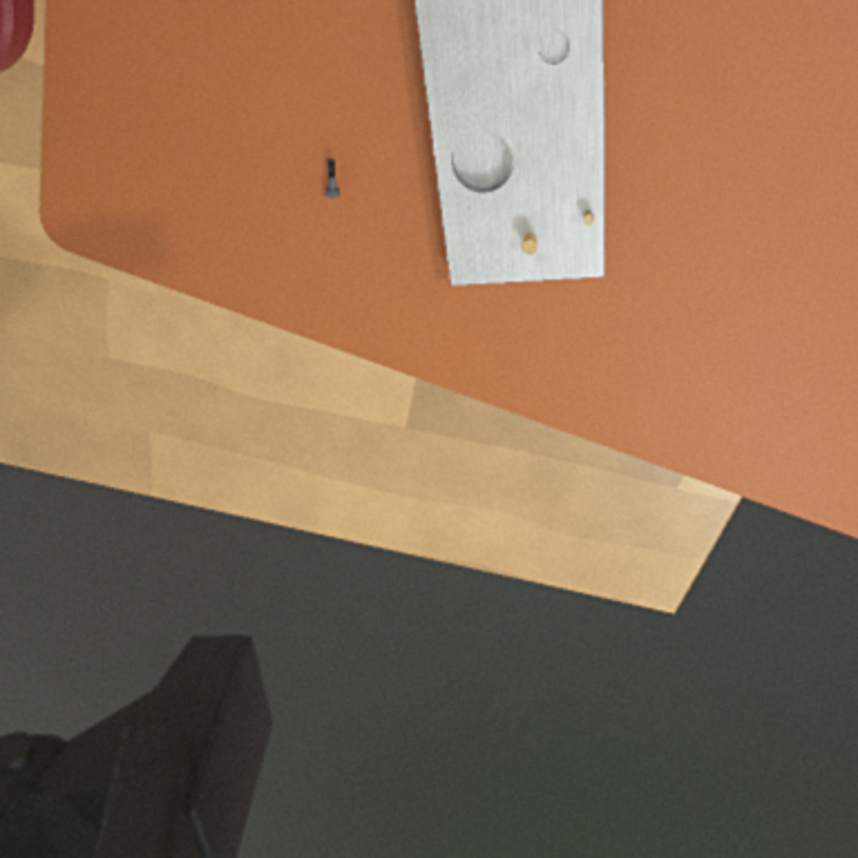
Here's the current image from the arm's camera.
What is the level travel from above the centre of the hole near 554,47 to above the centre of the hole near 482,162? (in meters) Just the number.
0.061
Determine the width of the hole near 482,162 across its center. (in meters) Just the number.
0.031
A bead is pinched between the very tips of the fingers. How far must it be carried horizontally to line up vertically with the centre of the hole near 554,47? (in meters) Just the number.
0.029
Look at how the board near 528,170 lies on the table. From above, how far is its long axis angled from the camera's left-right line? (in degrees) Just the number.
82
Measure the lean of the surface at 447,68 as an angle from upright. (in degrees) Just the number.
90
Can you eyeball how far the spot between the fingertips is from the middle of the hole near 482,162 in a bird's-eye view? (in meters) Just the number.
0.042
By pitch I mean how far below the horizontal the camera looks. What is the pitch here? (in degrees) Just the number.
54
